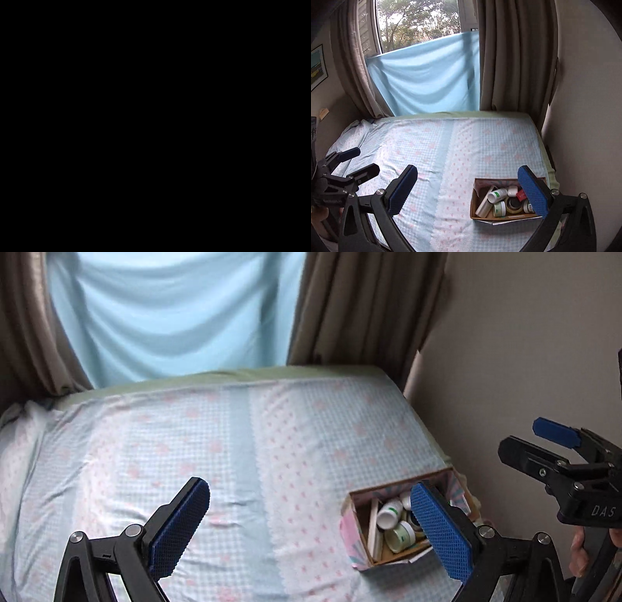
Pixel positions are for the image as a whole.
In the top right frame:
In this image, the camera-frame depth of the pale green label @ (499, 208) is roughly 383 millimeters.
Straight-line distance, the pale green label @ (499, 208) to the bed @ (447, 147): 464 millimeters.
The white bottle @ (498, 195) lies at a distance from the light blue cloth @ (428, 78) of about 1062 millimeters.
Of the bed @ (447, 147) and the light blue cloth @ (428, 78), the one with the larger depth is the light blue cloth.
